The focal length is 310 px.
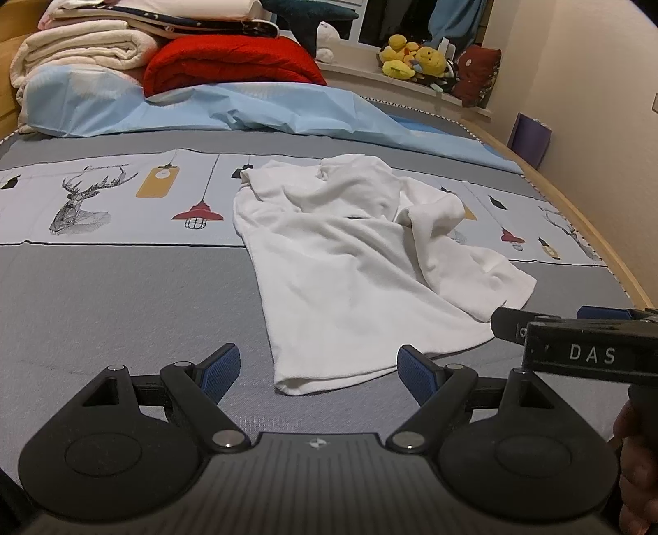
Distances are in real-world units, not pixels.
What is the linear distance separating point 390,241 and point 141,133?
0.713m

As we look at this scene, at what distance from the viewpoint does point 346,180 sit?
41.7cm

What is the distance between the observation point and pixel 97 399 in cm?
6.9

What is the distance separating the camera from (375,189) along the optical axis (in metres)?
0.405

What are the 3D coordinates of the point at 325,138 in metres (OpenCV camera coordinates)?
(0.014, -0.369, 0.769)

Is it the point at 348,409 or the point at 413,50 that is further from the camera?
the point at 413,50

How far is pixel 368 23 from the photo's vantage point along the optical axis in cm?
164.3

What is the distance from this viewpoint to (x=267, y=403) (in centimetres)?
25.7

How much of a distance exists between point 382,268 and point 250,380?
0.688ft

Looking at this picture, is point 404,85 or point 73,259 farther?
point 404,85

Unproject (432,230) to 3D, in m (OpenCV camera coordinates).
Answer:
(0.147, -0.058, 0.380)

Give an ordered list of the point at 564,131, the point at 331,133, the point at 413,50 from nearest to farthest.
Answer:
the point at 331,133 → the point at 564,131 → the point at 413,50

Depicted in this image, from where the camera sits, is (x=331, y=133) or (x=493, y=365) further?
(x=331, y=133)

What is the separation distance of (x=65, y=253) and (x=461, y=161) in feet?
3.466

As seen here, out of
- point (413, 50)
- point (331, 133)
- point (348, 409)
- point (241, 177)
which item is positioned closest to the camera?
point (348, 409)

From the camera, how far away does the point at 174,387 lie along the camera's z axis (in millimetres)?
79

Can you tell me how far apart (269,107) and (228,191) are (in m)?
0.395

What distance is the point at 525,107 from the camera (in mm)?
1239

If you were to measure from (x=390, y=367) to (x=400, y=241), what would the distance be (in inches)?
6.65

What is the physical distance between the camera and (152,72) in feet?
2.126

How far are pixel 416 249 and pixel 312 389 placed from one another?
21.9 centimetres

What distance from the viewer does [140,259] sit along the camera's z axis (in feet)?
1.159

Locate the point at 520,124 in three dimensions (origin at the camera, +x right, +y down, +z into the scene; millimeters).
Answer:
(993, -748, 1146)
